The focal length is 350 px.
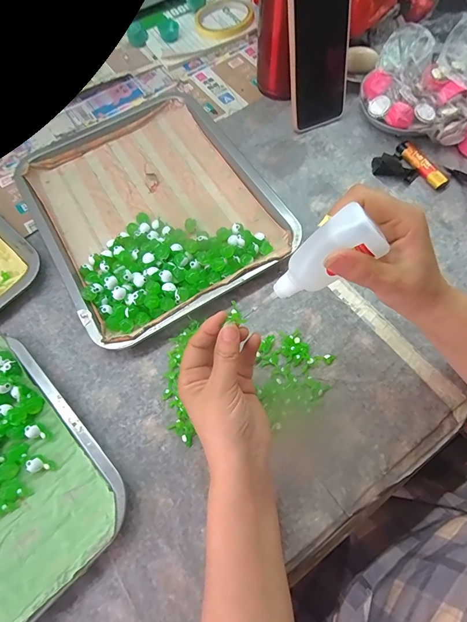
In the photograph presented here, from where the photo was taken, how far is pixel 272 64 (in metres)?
0.474

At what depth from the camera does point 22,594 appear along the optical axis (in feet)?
0.964

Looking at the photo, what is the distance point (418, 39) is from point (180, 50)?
34.1cm

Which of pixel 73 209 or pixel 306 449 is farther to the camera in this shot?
pixel 73 209

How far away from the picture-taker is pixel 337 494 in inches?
12.34

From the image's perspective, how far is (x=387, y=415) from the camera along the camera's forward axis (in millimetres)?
336

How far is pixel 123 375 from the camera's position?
0.364 meters

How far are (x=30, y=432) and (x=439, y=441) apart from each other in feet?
1.285

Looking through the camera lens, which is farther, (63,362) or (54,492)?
(63,362)

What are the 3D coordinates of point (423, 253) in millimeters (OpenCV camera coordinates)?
(125, -38, 229)

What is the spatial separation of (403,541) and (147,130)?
1.968 feet

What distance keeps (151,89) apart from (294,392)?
0.490 metres

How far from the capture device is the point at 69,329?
15.08 inches

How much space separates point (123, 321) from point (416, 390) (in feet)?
1.012

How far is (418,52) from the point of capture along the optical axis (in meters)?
0.446

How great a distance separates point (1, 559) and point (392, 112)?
2.069 ft

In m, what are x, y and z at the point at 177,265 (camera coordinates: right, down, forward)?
(-0.062, -0.050, 0.383)

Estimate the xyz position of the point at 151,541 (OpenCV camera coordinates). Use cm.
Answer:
(-7.1, 20.2, 30.4)

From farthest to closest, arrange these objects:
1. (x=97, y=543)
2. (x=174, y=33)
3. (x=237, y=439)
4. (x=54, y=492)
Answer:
1. (x=174, y=33)
2. (x=54, y=492)
3. (x=97, y=543)
4. (x=237, y=439)

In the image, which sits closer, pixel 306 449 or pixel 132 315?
pixel 306 449

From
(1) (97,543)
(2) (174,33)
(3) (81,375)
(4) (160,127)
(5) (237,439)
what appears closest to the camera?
(5) (237,439)

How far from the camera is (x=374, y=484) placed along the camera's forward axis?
0.317 m

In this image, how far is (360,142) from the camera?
1.540 feet
